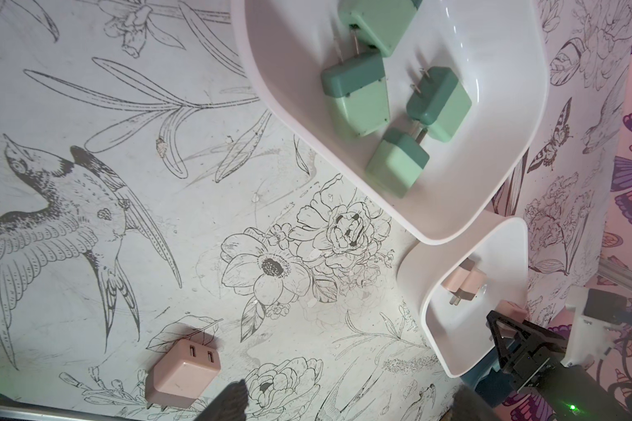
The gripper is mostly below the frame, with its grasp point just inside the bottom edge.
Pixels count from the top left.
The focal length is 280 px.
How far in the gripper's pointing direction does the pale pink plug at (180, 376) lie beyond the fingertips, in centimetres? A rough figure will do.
10 cm
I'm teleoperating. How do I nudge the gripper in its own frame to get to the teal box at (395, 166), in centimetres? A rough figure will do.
right by 4 cm, up by 4 cm and forward by 18 cm
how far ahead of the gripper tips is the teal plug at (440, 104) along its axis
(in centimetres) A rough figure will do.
19 cm
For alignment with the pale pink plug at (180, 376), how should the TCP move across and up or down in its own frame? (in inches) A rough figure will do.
left by 6 in and down by 4 in
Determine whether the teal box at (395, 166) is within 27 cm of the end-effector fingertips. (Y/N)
Y
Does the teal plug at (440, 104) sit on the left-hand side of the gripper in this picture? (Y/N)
N
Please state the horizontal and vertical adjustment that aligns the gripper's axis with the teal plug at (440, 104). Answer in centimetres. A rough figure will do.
right by 7 cm and up by 8 cm
